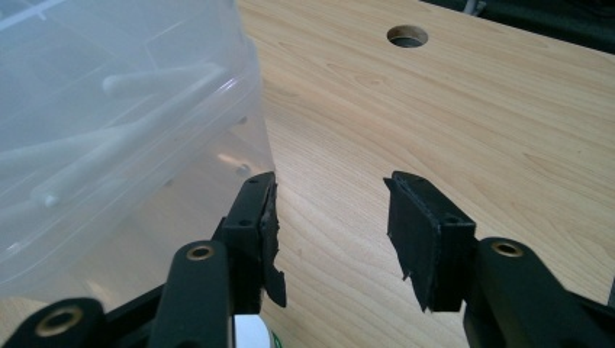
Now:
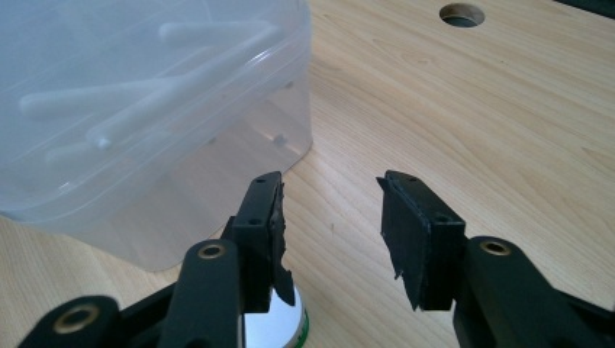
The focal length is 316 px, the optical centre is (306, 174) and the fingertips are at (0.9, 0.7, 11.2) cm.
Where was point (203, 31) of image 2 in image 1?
[148, 80]
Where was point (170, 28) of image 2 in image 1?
[114, 80]
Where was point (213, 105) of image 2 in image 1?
[167, 148]
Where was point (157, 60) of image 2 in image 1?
[103, 111]
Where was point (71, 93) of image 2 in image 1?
[11, 154]
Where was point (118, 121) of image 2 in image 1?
[65, 175]
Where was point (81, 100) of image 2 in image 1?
[23, 160]
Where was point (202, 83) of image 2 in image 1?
[152, 129]
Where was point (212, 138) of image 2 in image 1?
[169, 180]
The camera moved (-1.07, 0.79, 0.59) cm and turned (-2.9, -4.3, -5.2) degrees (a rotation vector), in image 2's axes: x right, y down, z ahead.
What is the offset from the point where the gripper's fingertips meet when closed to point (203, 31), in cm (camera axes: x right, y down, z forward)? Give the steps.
In image 1: (148, 80)
Lens distortion: small
Corrected for the turn = (148, 80) rotated by (2.9, 4.3, 5.2) degrees = (184, 53)
Disparity in y = 53 - 31 = 22 px
Pixels from centre = 53 - 174 = -121 px
Depth = (focal length · move down - pixels from centre · move ahead) / disparity = (316 · 0.79 - (-121) · 0.59) / 22 = (249.64 - (-71.39)) / 22 = 321.03 / 22 = 14.6 cm
Right of the camera = (x - centre x) · depth / focal length = (203 - 306) · 14.6 / 316 = -4.8 cm
Down from the camera = (y - centre y) · depth / focal length = (31 - 174) · 14.6 / 316 = -6.6 cm
Offset = (right, down, depth) - fingertips = (-4.8, -6.6, 14.6) - (0.9, 0.7, 11.2) = (-5.7, -7.3, 3.4) cm
Between the fingers? no
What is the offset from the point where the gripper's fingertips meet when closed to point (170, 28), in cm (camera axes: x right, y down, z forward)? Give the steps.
In image 1: (114, 80)
Lens distortion: small
Corrected for the turn = (114, 80) rotated by (2.9, 4.3, 5.2) degrees = (152, 51)
Disparity in y = 51 - 28 = 23 px
Pixels from centre = 51 - 174 = -123 px
Depth = (focal length · move down - pixels from centre · move ahead) / disparity = (316 · 0.79 - (-123) · 0.59) / 23 = (249.64 - (-72.57)) / 23 = 322.21 / 23 = 14.0 cm
Right of the camera = (x - centre x) · depth / focal length = (170 - 306) · 14.0 / 316 = -6.0 cm
Down from the camera = (y - centre y) · depth / focal length = (28 - 174) · 14.0 / 316 = -6.5 cm
Offset = (right, down, depth) - fingertips = (-6.0, -6.5, 14.0) - (0.9, 0.7, 11.2) = (-6.9, -7.2, 2.8) cm
Between the fingers? no
